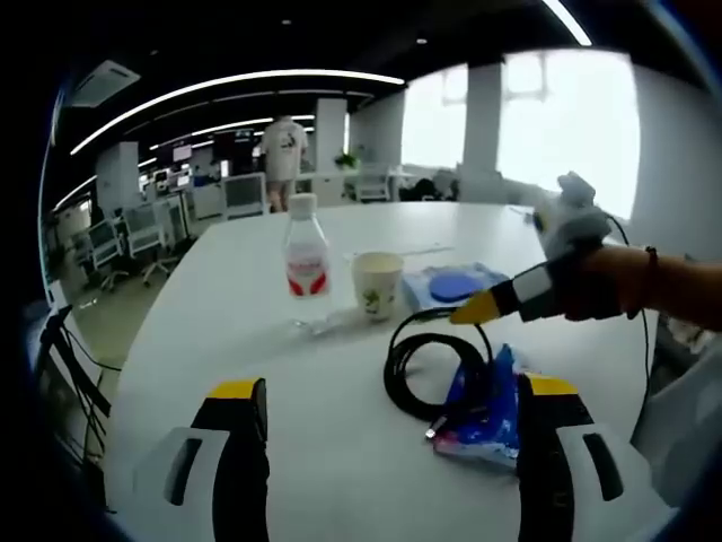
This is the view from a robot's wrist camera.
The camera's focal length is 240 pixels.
Find the blue disc in the camera frame (x right, y down, z forward) and report its coordinates in inches.
4.4, 0.6, 16.1
What would the coordinates of the paper cup be in the camera's reference frame (x right, y down, z forward), in inches?
-0.3, 0.1, 11.9
